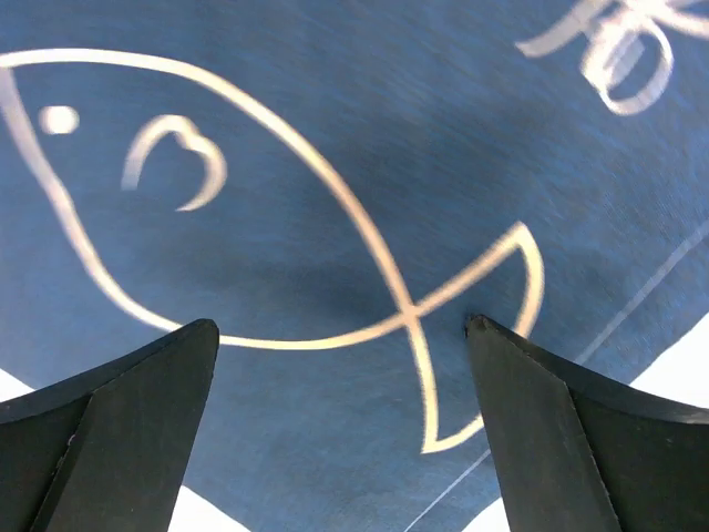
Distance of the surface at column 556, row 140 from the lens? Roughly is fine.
0.13 m

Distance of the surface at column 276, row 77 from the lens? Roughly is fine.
0.14 m

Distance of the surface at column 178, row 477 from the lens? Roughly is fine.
0.12 m

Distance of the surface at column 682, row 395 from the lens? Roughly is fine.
0.15 m

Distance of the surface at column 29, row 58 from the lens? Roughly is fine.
0.16 m

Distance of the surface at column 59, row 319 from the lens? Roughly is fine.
0.22 m

